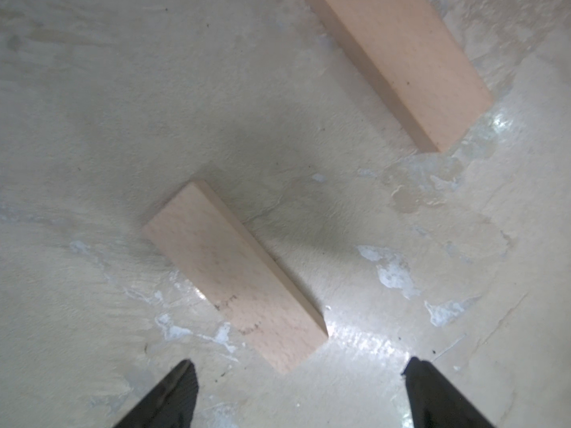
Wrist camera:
Query: the wooden bar @ (194, 230) less than 3 cm from the end effector fingertips
Options: No | Yes
Result: No
